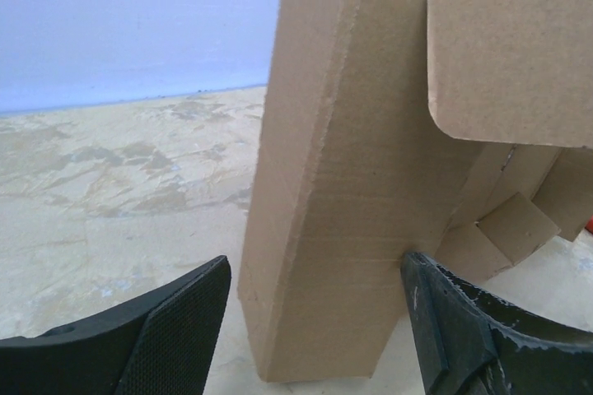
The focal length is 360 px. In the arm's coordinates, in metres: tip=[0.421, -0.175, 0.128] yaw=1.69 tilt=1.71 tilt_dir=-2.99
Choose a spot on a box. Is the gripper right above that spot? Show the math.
Box: pixel (423, 160)
Spot straight below the gripper: (321, 258)
Gap right in the image ≈ 0.027 m
Gap up in the image ≈ 0.006 m
Image right, in the arm's axes = (cos(yaw), sin(yaw)) = (cos(1.69), sin(1.69)) = (-0.119, 0.993)
Image up, in the arm's axes = (-sin(yaw), cos(yaw)) = (-0.993, -0.119)
Move = gap right * image right + gap up * image up = 0.027 * (-0.119, 0.993) + 0.006 * (-0.993, -0.119) = (-0.009, 0.026) m
New position = tip + move = (0.421, -0.175) + (-0.009, 0.026) = (0.412, -0.149) m
Length of the move = sqrt((-0.009)^2 + 0.026^2) = 0.028 m
Lined up (within 0.02 m)? 0.028 >= 0.02, so no
